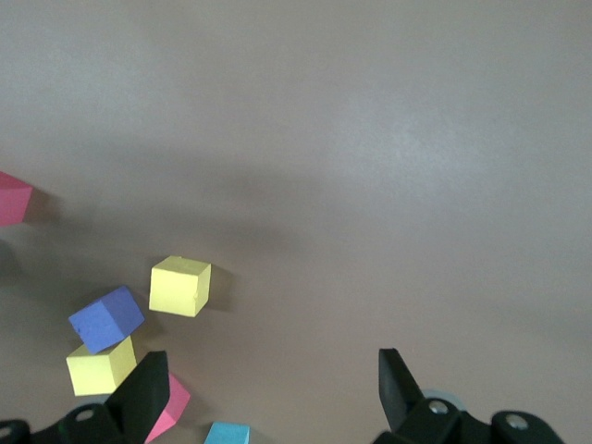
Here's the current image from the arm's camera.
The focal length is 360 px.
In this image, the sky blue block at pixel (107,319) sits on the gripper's left.
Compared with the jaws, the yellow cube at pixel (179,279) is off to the left.
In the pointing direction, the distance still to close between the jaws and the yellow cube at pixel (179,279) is 11.7 in.
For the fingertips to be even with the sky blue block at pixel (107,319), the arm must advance 12.3 in.
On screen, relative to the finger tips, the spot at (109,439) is lower.
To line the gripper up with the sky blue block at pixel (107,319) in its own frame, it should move 9.6 in left and 4.2 in down.
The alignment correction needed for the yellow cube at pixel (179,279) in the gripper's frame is 5.5 in left and 1.9 in down.
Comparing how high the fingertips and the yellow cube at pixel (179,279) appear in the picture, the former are lower.
